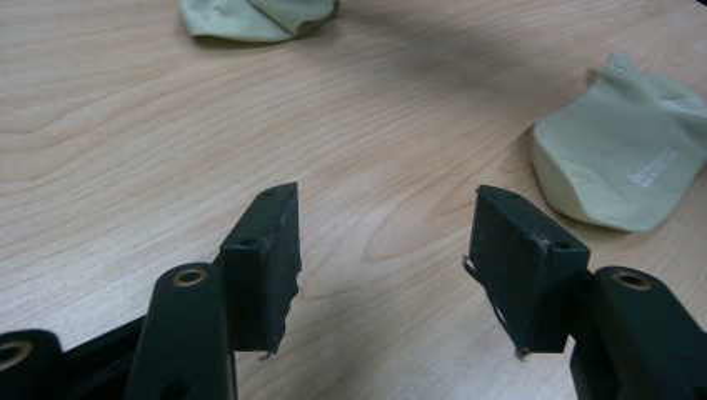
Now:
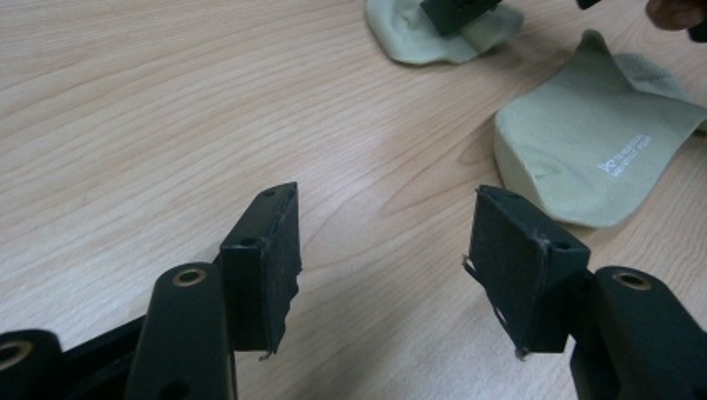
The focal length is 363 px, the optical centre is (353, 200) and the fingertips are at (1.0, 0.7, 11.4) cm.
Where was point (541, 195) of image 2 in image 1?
[581, 201]
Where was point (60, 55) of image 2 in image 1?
[149, 68]
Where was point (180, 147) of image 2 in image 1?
[253, 151]
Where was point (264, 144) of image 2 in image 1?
[327, 149]
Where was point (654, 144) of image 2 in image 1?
[681, 158]
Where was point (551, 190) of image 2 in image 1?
[587, 197]
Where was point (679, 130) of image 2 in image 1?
[704, 146]
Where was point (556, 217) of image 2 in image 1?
[594, 220]
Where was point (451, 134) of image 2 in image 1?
[492, 144]
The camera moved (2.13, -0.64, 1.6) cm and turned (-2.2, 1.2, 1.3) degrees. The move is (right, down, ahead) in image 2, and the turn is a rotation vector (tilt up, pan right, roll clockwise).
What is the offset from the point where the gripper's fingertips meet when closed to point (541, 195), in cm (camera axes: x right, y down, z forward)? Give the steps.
Match in image 1: (581, 201)
Lens distortion: small
With the camera's turn undone = (581, 201) rotated by (2.2, -1.2, -1.3) degrees = (571, 182)
Disparity in x = 571 − 541 = 30 px
Pixels from centre = 571 − 353 = 218 px
Depth = (focal length × move right − pixels from centre × move ahead) / disparity = (363 × 2.13 − 218 × 1.6) / 30 = (773.19 − 348.8) / 30 = 424.39 / 30 = 14.1 cm
Right of the camera = (x − centre x) × depth / focal length = (541 − 353) × 14.1 / 363 = 7.3 cm
Down from the camera = (y − centre y) × depth / focal length = (195 − 200) × 14.1 / 363 = -0.2 cm
From the fingertips = (right, down, depth) − fingertips = (7.3, -0.2, 14.1) − (1.0, 0.7, 11.4) = (6.3, -0.9, 2.7) cm
Would the fingertips close on that exact spot? no
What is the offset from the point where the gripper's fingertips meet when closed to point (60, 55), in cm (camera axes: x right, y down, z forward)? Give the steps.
Match in image 1: (149, 68)
Lens distortion: small
With the camera's turn undone = (149, 68) rotated by (2.2, -1.2, -1.3) degrees = (133, 55)
Disparity in x = 133 − 60 = 73 px
Pixels from centre = 133 − 353 = -220 px
Depth = (focal length × move right − pixels from centre × move ahead) / disparity = (363 × 2.13 − (-220) × 1.6) / 73 = (773.19 − (-352)) / 73 = 1125.19 / 73 = 15.4 cm
Right of the camera ≈ -12.6 cm
Down from the camera ≈ -6.2 cm
From the fingertips = (right, down, depth) − fingertips = (-12.6, -6.2, 15.4) − (1.0, 0.7, 11.4) = (-13.6, -6.9, 4.0) cm
Would the fingertips close on that exact spot? no
